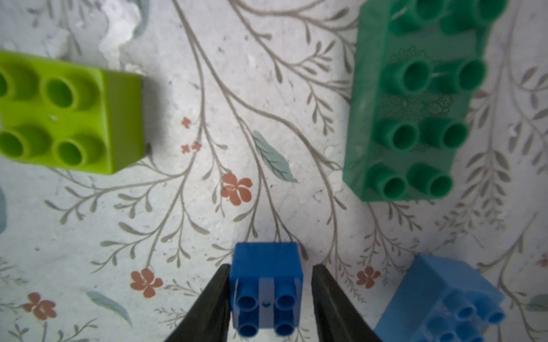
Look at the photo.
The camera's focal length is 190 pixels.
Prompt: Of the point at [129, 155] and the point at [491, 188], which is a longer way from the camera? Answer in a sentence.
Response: The point at [491, 188] is further away.

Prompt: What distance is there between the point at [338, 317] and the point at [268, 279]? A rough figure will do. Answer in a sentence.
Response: That's roughly 3 centimetres.

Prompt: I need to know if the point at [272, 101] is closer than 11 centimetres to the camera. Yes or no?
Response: Yes

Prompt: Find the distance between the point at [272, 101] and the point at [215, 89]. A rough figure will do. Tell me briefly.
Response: Around 2 centimetres, point to point.

